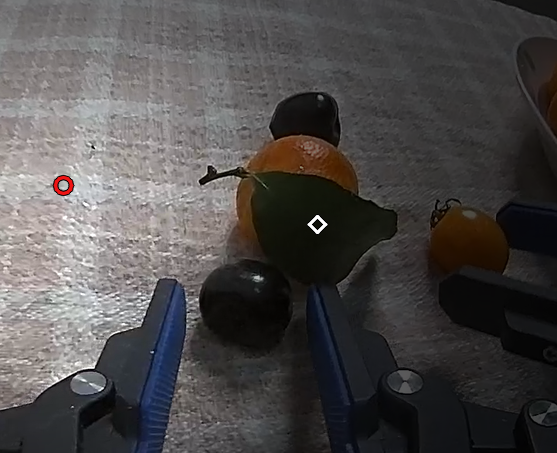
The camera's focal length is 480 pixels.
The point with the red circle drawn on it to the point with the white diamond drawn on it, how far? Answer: About 7.9 cm, straight-line.
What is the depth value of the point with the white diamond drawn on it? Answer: Looks like 12.3 cm.
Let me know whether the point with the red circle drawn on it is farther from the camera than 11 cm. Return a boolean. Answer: true
